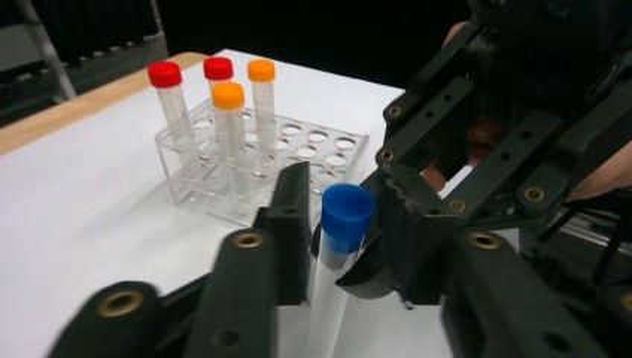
Prompt: If the arm must grab whichever item is horizontally nearer the right edge of the image, which does it take, the orange cap at (227,93) or the blue-capped test tube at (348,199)?
Response: the blue-capped test tube

Prompt: If they were exactly equal in size, which would fill more of the frame: the blue-capped test tube or the orange cap at (227,93)?
Response: the blue-capped test tube

Prompt: To crop this photo so the blue-capped test tube is cut out but the orange cap at (227,93) stays in, which side should be trimmed: right or left?
Response: right

Prompt: If you crop this photo a little at a time from the bottom edge, which of the blue-capped test tube or the orange cap at (227,93) gets cut off first?
Response: the blue-capped test tube

Prompt: Comparing closeness to the camera, which of these claims is accurate: the blue-capped test tube is nearer or the orange cap at (227,93) is nearer?
Response: the blue-capped test tube is nearer

